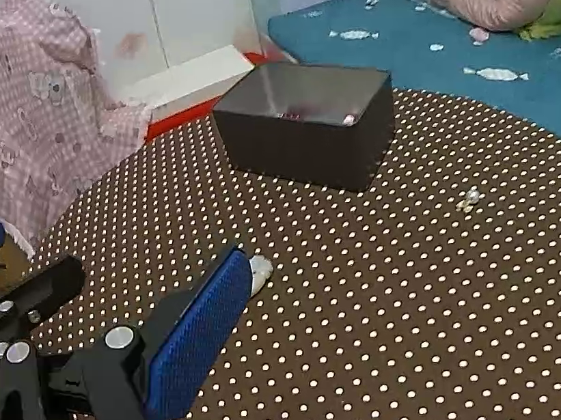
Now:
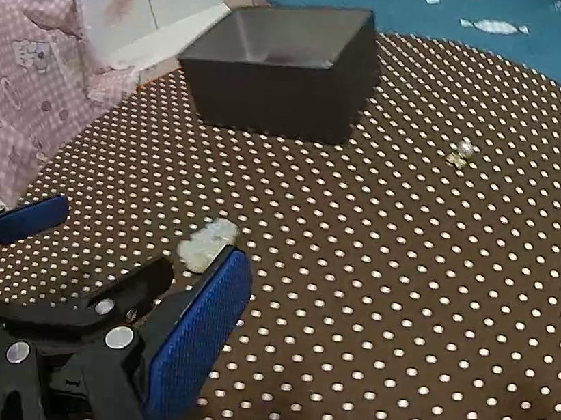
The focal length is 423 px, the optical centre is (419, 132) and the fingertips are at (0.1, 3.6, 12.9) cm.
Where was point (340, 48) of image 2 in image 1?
[361, 108]
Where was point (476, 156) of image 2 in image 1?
[482, 202]
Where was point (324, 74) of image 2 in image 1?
[347, 130]
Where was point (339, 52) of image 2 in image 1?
[360, 111]
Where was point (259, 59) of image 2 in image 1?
[283, 113]
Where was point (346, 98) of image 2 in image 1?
[365, 150]
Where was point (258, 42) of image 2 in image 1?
[282, 97]
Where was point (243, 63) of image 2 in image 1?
[269, 117]
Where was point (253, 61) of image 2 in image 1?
[278, 115]
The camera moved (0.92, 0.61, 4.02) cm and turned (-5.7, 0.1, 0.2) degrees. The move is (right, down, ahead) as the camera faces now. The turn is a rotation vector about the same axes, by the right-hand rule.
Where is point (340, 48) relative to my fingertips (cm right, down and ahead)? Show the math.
Same point in image 1: (361, 108)
Lens distortion: too large to triangulate
Depth ≈ 28.3 cm
Right of the camera = (x - centre x) * depth / focal length = (340 - 419) * 28.3 / 423 = -5.3 cm
Down from the camera = (y - centre y) * depth / focal length = (48 - 132) * 28.3 / 423 = -5.6 cm
Offset = (right, down, depth) - fingertips = (-5.3, -5.6, 28.3) - (0.1, 3.6, 12.9) = (-5.4, -9.2, 15.4) cm
If I closed now, would that point be between the fingertips? no
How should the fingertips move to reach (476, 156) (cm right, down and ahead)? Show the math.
Same point in image 1: (482, 202)
Lens distortion: small
Without the rotation = (482, 202) rotated by (5.7, -0.1, -0.2) degrees = (481, 159)
Parallax in x = 481 - 476 = 5 px, too small to triangulate
Depth ≈ 29.5 cm
Right of the camera = (x - centre x) * depth / focal length = (476 - 419) * 29.5 / 423 = 4.0 cm
Down from the camera = (y - centre y) * depth / focal length = (156 - 132) * 29.5 / 423 = 1.7 cm
Offset = (right, down, depth) - fingertips = (4.0, 1.7, 29.5) - (0.1, 3.6, 12.9) = (3.9, -1.9, 16.6) cm
If I closed now, would that point be between the fingertips? no
